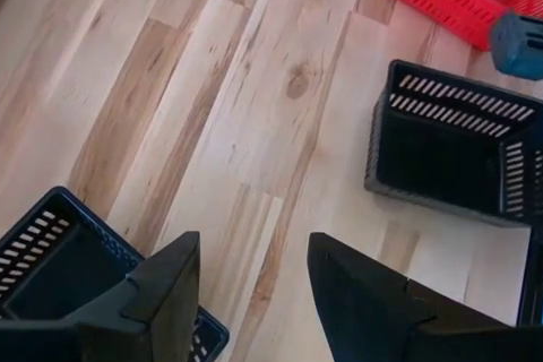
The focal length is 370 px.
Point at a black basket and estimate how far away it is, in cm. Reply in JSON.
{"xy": [457, 162], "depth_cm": 34.7}
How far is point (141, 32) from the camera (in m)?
0.34
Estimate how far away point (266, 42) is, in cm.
35.1
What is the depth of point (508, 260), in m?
0.33
